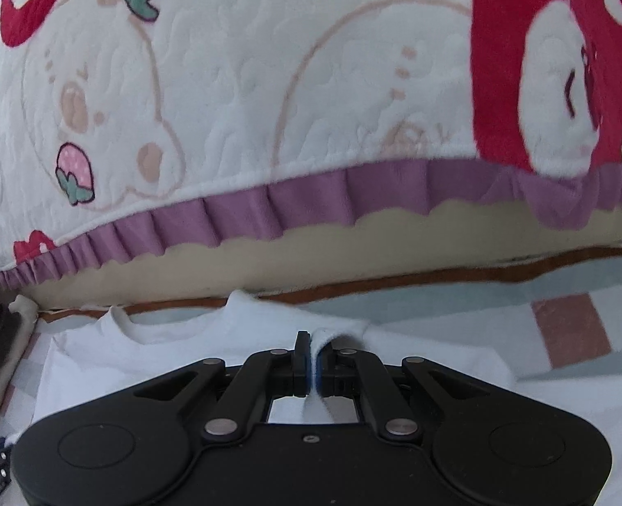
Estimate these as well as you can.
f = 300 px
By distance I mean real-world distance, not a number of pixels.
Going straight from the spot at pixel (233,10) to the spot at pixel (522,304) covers 31.3 centimeters.
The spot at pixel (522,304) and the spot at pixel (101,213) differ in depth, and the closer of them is the spot at pixel (522,304).
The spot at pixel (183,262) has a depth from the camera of 29.9 centimeters.
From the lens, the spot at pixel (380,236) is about 25.1 centimeters away.
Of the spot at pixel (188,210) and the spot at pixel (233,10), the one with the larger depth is the spot at pixel (188,210).
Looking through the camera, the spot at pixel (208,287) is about 31.9 centimeters away.
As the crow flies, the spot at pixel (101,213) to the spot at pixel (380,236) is 27.9 centimeters.
